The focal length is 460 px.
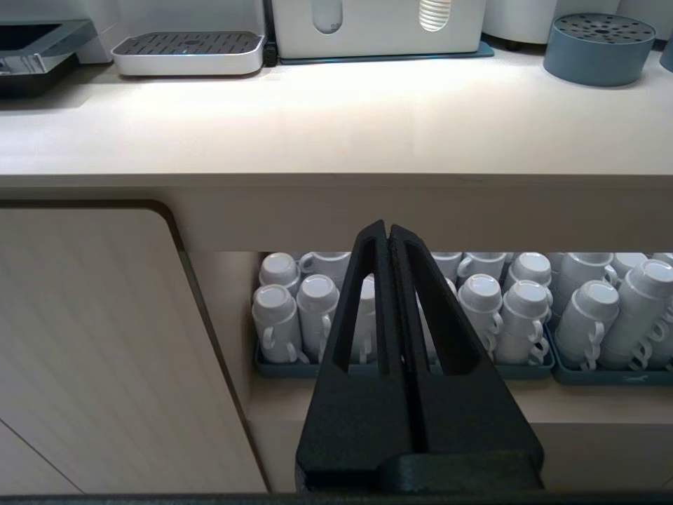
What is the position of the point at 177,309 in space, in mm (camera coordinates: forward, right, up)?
(554, -191, -69)

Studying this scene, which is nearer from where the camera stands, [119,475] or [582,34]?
[582,34]

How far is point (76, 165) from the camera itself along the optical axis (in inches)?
17.57

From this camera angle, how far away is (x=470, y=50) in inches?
25.04

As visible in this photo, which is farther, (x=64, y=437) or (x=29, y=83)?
(x=64, y=437)

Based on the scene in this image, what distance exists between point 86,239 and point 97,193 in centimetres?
6.0

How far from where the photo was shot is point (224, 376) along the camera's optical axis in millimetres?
657

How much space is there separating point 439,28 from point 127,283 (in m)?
0.511

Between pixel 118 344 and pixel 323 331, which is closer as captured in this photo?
pixel 118 344

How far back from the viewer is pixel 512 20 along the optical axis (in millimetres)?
628

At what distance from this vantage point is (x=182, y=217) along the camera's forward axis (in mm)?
473

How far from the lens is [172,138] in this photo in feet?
1.586

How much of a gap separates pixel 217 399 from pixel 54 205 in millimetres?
376

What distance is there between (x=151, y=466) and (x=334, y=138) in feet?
2.539

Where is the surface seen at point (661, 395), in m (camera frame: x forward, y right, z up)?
(0.790, 0.576, -0.254)

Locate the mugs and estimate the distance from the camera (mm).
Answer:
[516, 308], 743 mm

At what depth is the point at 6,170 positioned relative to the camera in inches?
17.47

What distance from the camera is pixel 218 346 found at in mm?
630
